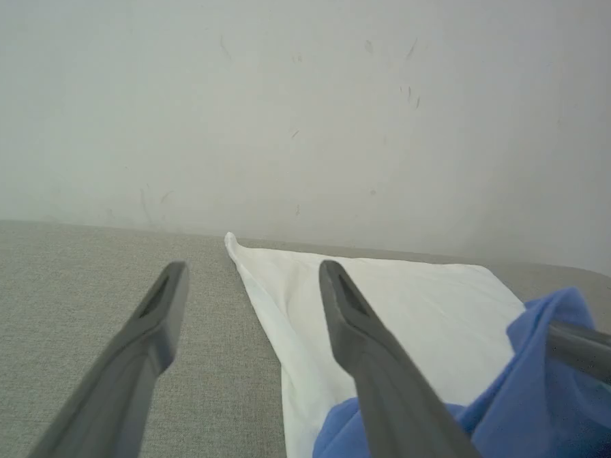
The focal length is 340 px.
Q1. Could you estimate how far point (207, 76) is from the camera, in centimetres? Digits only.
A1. 46.4

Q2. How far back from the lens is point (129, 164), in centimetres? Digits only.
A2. 51.2

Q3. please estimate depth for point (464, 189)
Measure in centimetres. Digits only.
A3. 63.4

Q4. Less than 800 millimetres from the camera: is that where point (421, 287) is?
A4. yep

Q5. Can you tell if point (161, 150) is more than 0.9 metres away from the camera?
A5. nope

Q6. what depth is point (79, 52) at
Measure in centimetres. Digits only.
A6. 41.8

